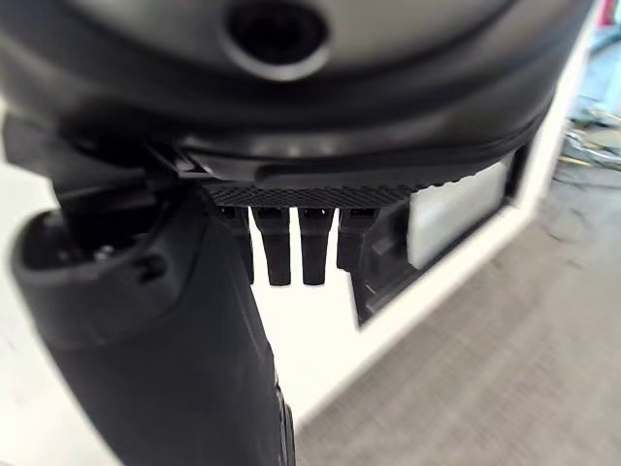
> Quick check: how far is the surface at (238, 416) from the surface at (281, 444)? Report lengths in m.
about 0.030 m
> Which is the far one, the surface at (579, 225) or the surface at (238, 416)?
the surface at (579, 225)
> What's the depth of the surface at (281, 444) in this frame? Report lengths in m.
about 0.087 m
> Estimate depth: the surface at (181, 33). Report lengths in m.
about 0.039 m
